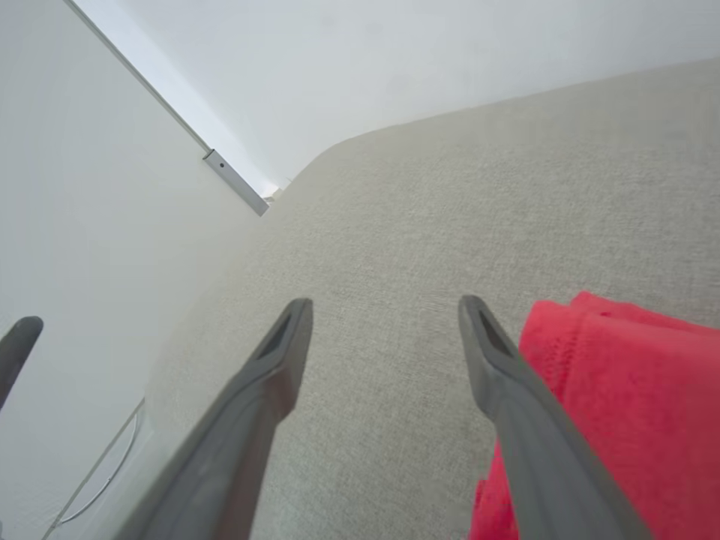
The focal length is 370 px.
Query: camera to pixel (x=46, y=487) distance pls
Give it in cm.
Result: 82 cm
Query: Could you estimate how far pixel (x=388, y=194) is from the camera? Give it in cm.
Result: 38 cm
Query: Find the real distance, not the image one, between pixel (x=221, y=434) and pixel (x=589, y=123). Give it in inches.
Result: 13 in
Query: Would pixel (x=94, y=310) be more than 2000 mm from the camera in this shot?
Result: no
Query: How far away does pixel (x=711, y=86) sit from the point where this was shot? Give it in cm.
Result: 23 cm
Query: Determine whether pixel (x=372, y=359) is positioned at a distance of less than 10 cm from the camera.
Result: no
